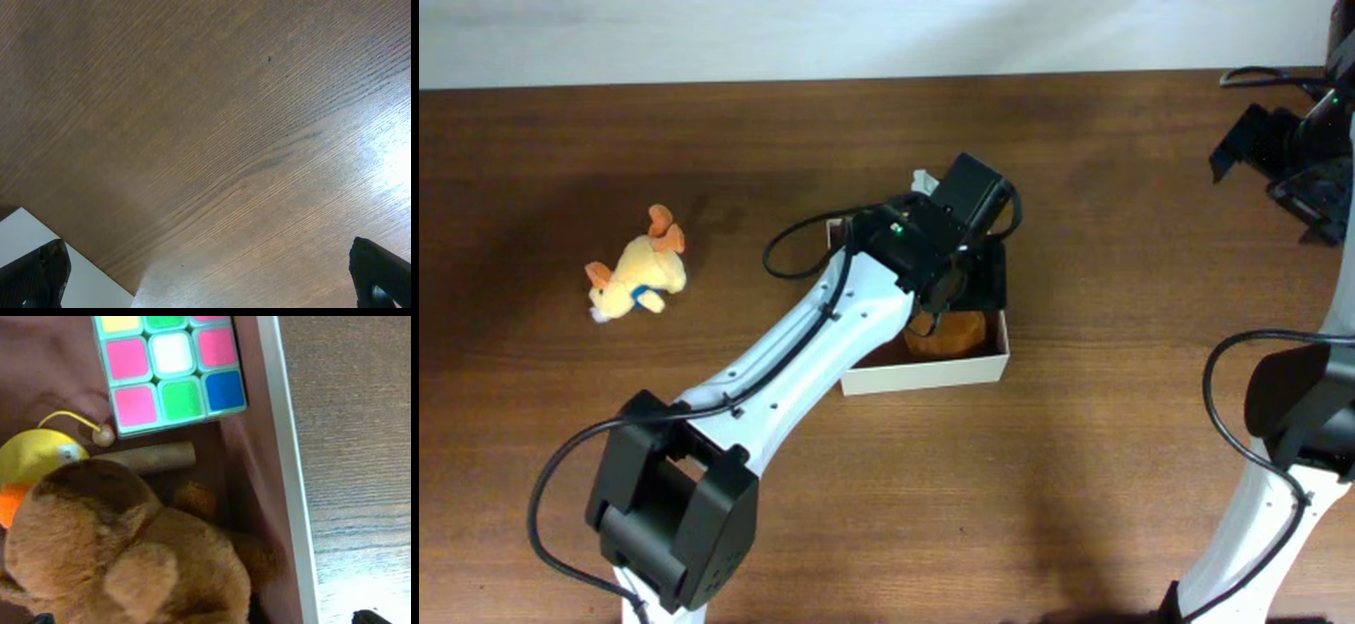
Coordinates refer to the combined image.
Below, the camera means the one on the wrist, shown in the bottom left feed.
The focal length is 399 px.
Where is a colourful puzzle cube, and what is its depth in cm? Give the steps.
Position in the image: (169, 355)
Edge pixels: (106, 366), (235, 340)
Span in pixels = sqrt((235 - 106)**2 + (366 - 340)**2) = 132 px
True span ~ 5.5 cm
Depth = focal length * true span / span in pixels = 399 * 5.5 / 132 = 16.6 cm
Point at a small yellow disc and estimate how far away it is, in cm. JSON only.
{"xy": [31, 462], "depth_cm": 19.7}
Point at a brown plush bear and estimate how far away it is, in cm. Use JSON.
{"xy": [141, 591], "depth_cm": 14.0}
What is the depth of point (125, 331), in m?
0.158
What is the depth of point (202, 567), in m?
0.147
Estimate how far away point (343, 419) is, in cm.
25.0
